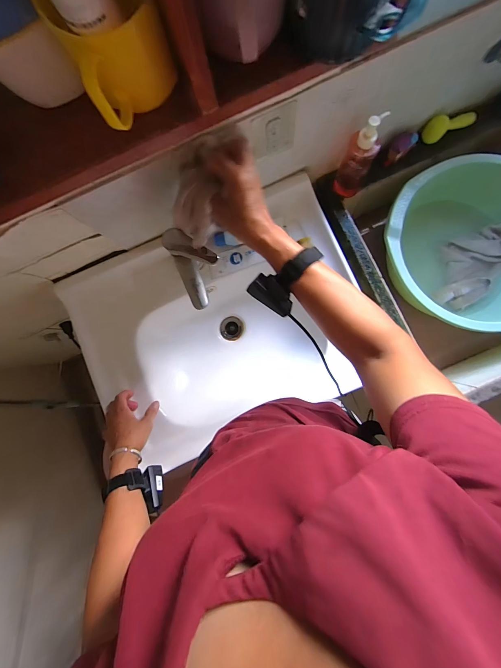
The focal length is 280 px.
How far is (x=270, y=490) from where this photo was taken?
0.23 meters

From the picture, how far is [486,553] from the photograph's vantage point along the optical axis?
14.0 cm

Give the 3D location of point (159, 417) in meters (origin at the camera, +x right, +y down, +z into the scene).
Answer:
(-0.198, 0.177, 0.629)

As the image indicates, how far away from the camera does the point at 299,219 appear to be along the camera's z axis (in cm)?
59.5

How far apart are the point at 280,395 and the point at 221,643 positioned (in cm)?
49.8

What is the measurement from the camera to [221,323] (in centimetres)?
75.4

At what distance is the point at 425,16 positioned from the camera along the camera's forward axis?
33.3 cm

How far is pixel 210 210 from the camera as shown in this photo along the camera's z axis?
1.301 feet

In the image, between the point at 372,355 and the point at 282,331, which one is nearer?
the point at 372,355

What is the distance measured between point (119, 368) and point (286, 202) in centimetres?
51.1

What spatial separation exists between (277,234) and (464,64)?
0.49 m

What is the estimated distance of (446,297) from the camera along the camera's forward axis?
2.371ft

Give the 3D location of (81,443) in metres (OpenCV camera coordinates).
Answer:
(-0.596, 0.375, 1.031)

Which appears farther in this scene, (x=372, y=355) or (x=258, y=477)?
(x=372, y=355)

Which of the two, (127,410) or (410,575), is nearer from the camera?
(410,575)

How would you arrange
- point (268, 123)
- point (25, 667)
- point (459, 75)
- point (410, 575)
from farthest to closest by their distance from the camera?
point (25, 667) > point (459, 75) > point (268, 123) > point (410, 575)

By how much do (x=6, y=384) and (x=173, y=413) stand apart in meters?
0.61

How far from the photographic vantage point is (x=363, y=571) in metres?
0.14

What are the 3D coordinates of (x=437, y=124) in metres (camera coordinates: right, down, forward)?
(0.403, -0.457, 0.568)

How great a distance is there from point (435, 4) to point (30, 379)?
4.063ft

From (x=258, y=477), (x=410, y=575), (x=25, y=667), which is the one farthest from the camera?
(x=25, y=667)

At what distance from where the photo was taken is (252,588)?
0.18 m

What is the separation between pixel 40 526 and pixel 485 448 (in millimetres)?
1132
